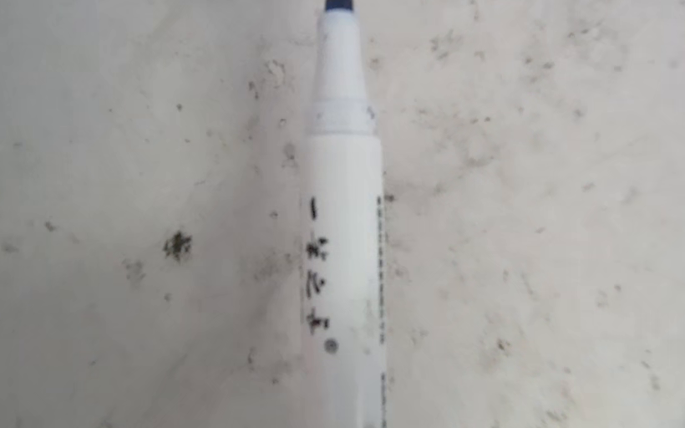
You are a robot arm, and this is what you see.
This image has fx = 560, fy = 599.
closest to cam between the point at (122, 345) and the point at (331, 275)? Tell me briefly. Should be the point at (331, 275).
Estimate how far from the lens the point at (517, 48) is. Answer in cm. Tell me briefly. Depth: 13.3 cm.
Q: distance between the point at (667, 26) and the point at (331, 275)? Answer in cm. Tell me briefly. Just about 10.7 cm.
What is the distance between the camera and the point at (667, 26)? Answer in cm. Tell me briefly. 13.5 cm.
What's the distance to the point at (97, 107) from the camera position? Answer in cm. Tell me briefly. Approximately 12.6 cm.
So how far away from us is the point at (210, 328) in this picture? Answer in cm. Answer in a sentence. It's roughly 12.1 cm from the lens.
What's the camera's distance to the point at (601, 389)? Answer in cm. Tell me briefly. 12.4 cm from the camera.
